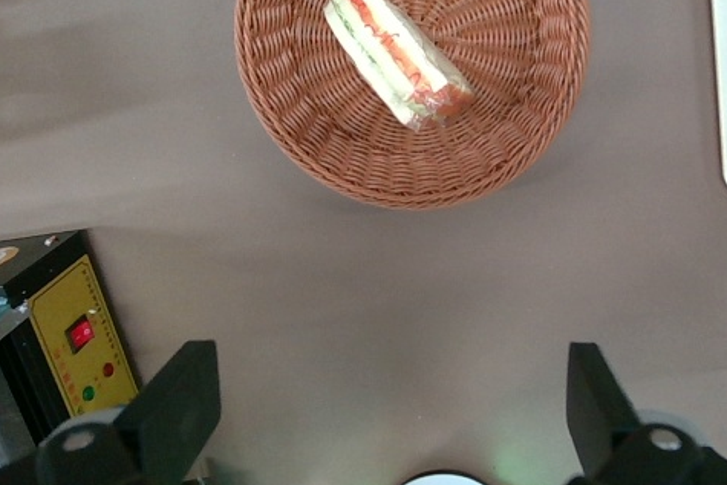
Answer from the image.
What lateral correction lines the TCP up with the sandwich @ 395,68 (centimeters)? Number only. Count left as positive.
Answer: +2.1
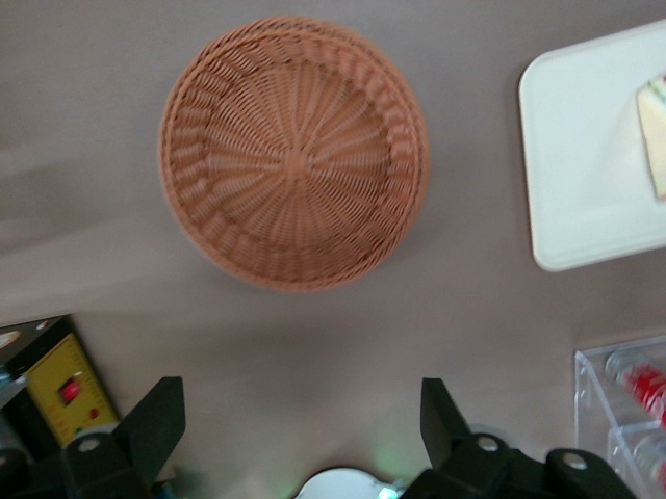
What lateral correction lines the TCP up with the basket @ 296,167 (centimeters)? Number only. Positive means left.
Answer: +3.3
